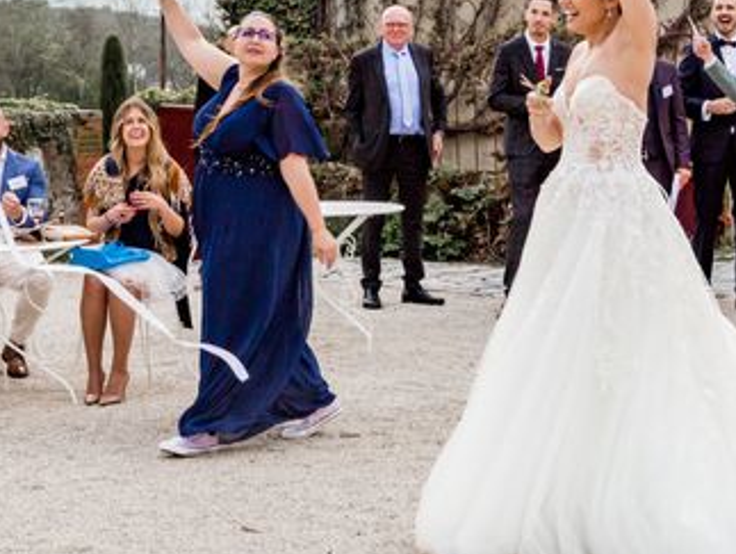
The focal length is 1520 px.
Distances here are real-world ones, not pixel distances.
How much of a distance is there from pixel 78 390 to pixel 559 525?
409cm

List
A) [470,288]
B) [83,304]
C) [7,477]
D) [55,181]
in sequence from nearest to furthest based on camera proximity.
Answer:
[7,477]
[83,304]
[470,288]
[55,181]

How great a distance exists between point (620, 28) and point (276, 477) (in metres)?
2.27

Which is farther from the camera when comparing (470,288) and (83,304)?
(470,288)

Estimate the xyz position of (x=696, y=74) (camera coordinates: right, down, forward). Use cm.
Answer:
(224, -139, 1051)

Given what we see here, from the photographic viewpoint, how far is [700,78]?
34.3 ft

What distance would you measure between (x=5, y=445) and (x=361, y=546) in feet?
7.51

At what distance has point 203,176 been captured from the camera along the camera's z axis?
6.50 metres

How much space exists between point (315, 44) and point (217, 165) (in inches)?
339

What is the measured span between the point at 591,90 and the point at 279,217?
1946mm

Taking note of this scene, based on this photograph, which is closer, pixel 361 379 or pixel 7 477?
pixel 7 477

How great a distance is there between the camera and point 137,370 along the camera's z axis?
8579 mm

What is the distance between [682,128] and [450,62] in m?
5.35

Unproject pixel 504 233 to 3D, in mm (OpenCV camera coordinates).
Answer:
(1157, -371, 13013)

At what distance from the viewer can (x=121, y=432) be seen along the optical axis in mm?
6919

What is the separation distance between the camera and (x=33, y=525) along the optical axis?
5.24 meters

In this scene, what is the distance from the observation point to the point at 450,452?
4.80 meters

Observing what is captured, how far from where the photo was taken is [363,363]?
8.57 metres

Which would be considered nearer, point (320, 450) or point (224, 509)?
point (224, 509)

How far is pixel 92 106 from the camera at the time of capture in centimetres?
2463

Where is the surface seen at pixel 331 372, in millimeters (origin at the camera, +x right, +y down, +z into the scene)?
(-201, 520, 8322)

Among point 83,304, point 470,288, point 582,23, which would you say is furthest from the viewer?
point 470,288

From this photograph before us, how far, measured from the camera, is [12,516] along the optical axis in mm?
5369
